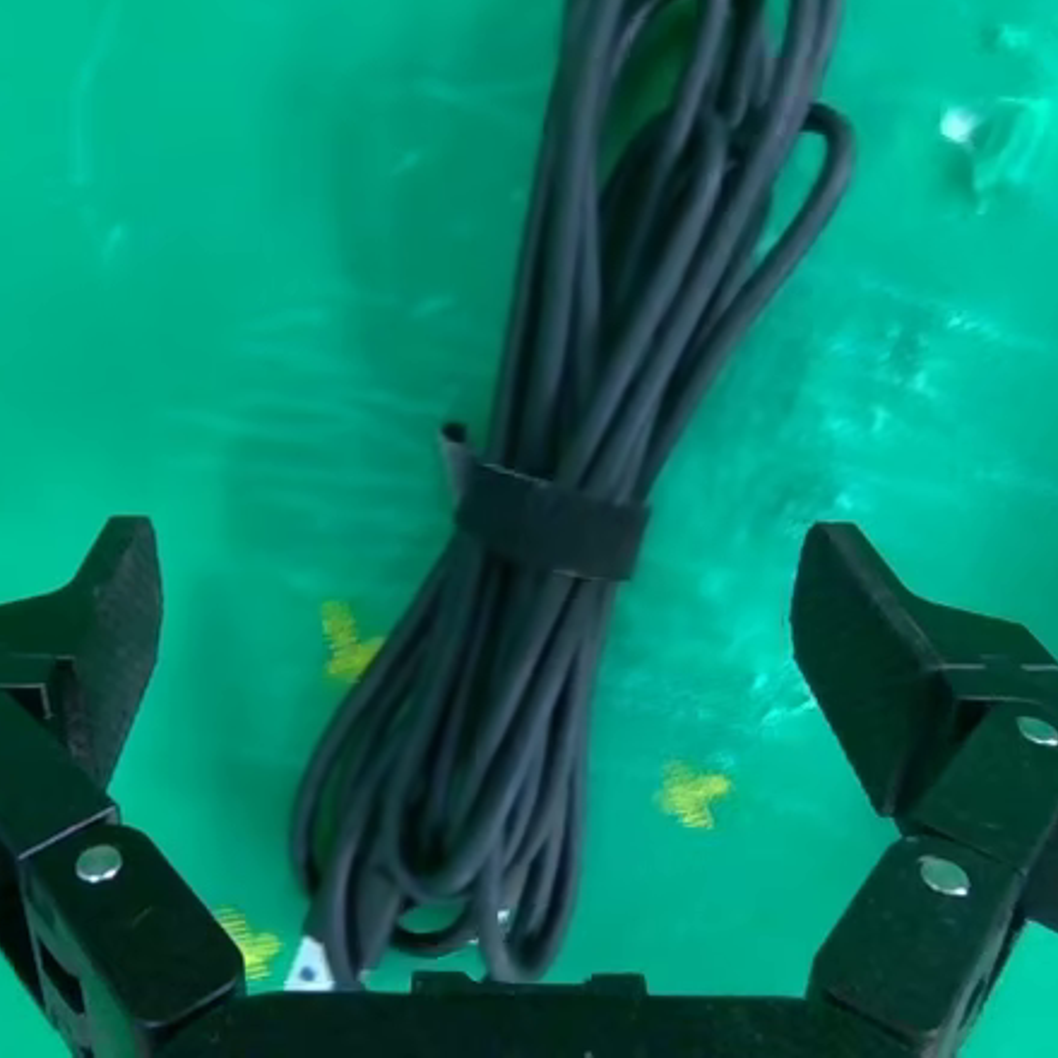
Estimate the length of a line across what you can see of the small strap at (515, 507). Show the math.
Physical span: about 2.9 cm
Edges: (450, 479), (635, 560)
Span in the image = sqrt((635 - 450)^2 + (560 - 479)^2) = 202 px
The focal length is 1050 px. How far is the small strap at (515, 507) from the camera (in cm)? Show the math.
Distance = focal length * physical span / span in the image = 1050 * 2.9 / 202 = 15.1 cm
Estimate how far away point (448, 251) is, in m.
0.17
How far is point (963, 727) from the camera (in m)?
0.11
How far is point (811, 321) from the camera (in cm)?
16.5
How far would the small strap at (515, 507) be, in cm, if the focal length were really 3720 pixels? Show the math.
Distance = focal length * physical span / span in the image = 3720 * 2.9 / 202 = 53.4 cm
